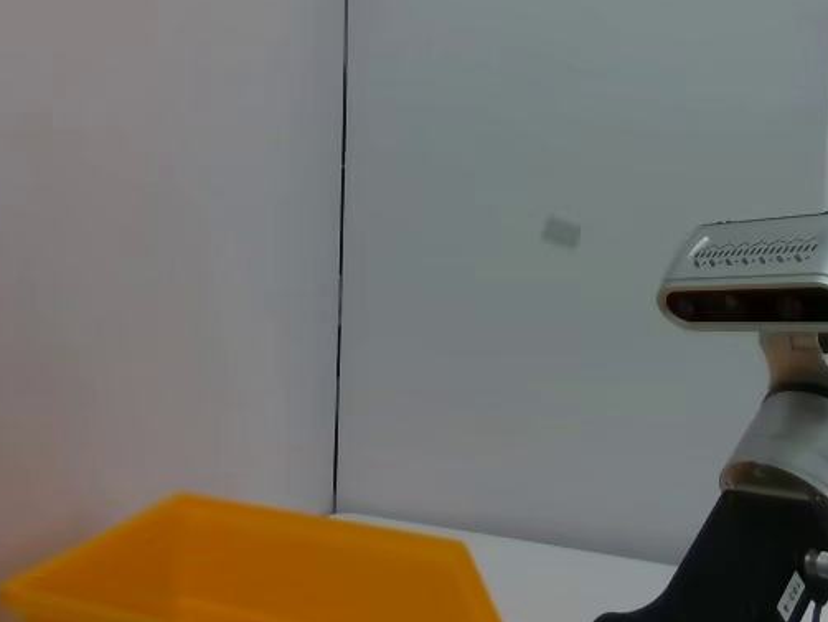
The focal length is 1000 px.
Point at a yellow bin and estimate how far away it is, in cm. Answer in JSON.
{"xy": [198, 561], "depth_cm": 58.7}
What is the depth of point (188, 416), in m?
0.69
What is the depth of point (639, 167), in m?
0.82
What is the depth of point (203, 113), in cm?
68.7
